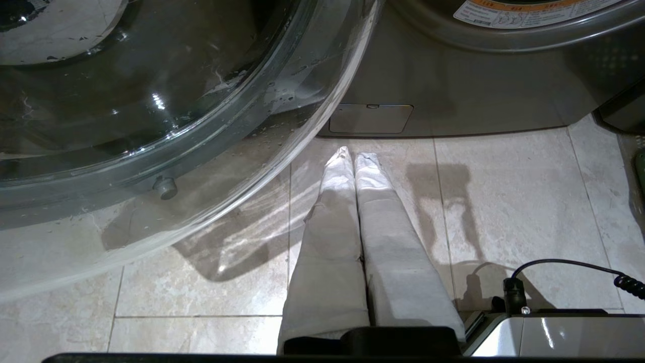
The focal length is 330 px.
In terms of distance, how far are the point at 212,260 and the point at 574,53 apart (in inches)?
29.51

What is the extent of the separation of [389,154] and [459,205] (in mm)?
192

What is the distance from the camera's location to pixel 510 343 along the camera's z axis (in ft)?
1.30

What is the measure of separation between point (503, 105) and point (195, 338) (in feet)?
2.48

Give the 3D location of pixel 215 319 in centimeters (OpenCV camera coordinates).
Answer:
(-20.4, 26.5, 63.2)

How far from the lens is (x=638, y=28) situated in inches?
19.24

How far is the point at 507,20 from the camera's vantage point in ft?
1.59

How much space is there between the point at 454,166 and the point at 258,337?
557 mm

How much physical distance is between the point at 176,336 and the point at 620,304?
87.8 cm

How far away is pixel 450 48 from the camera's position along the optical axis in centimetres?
49.8

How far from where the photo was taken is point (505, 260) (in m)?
0.68

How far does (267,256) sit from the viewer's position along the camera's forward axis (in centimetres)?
67.6

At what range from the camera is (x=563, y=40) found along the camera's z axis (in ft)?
1.64

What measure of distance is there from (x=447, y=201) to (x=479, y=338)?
1.174ft

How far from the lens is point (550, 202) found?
722 millimetres

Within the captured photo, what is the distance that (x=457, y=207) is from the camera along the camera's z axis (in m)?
0.72

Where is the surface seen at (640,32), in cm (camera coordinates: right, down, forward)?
(49.0, -23.0, 49.6)

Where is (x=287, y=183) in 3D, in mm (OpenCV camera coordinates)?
(-74, 0, 734)
